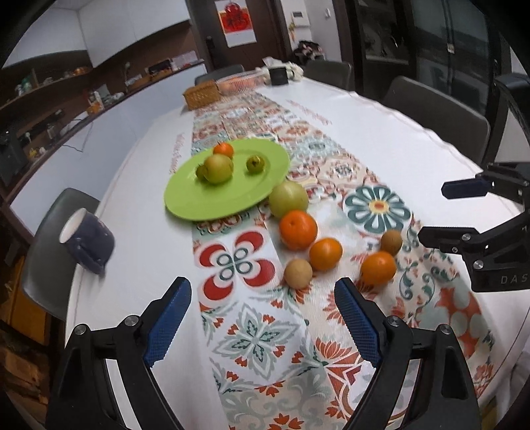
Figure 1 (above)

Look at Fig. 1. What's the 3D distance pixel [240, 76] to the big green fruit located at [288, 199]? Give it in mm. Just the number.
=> 1084
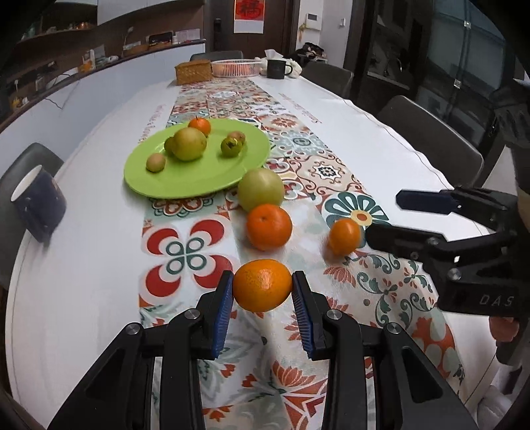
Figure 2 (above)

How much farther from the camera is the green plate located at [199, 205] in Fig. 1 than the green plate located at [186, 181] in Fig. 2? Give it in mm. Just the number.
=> 56
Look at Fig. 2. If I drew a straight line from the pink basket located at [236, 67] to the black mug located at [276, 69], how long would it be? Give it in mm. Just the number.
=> 183
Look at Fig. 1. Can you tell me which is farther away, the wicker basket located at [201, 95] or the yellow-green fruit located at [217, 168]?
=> wicker basket
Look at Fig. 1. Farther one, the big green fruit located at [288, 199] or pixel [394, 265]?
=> big green fruit located at [288, 199]
